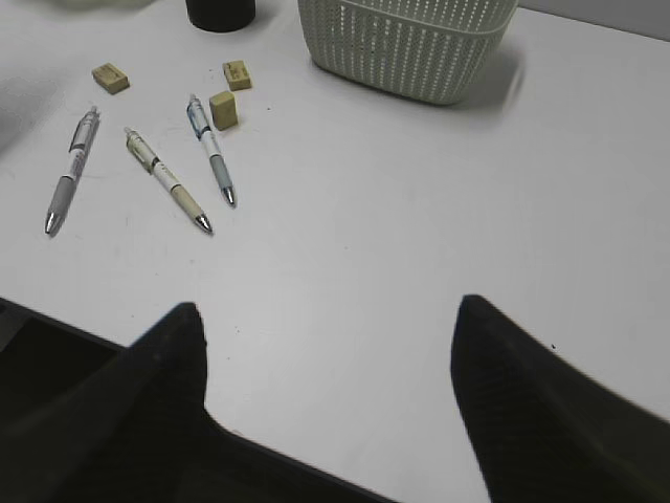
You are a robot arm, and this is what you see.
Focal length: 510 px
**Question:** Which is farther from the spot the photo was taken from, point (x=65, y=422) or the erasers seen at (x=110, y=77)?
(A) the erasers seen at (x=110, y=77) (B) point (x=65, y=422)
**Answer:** A

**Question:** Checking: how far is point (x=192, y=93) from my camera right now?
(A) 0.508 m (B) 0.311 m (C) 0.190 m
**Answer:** A

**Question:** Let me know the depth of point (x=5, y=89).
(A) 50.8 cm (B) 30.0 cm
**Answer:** A

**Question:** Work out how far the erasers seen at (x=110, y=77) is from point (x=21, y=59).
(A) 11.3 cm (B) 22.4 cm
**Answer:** A

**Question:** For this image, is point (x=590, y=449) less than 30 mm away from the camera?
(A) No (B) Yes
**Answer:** A

